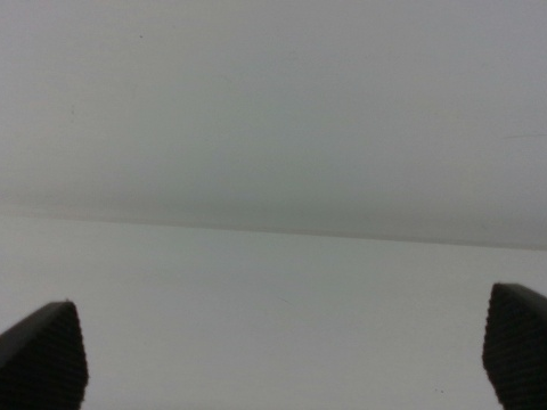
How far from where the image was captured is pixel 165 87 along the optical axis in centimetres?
60.2

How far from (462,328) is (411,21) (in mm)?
329

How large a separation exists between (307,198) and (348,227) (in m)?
0.067

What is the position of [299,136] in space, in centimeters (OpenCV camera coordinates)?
(3.1, -8.3, 62.4)

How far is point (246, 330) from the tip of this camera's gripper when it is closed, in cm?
32.4

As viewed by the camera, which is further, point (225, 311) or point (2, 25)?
point (2, 25)

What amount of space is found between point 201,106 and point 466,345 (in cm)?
38.2

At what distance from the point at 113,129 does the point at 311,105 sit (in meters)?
0.241

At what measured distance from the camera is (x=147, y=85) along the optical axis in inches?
23.67

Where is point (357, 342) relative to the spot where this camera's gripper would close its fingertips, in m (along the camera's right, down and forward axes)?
(0.066, 0.082, 0.314)

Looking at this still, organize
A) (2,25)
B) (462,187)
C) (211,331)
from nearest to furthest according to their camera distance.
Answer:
(211,331) < (2,25) < (462,187)

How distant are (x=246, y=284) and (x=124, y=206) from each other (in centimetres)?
24.0

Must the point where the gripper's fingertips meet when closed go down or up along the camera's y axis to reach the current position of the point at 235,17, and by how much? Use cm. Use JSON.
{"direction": "up", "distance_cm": 24.0}

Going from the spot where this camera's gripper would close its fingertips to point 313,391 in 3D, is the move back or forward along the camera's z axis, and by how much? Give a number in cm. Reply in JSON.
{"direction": "forward", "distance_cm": 25.7}

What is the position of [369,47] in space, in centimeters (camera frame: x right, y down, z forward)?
(10.8, -17.7, 58.2)

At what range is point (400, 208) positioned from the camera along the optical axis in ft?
2.168

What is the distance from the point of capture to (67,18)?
57.2 cm

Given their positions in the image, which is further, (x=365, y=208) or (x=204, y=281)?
(x=365, y=208)

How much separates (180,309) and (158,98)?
0.271 metres

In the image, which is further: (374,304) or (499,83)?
(499,83)

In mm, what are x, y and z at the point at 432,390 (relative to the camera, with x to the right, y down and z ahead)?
(119, 139, 390)

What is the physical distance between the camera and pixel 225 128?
62.1 centimetres

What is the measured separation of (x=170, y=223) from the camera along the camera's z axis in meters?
0.669

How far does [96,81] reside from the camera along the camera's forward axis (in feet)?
1.965

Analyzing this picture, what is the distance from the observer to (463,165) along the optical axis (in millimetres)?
639

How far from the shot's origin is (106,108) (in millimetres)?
611

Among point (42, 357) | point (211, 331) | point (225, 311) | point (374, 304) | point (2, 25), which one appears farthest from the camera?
point (2, 25)
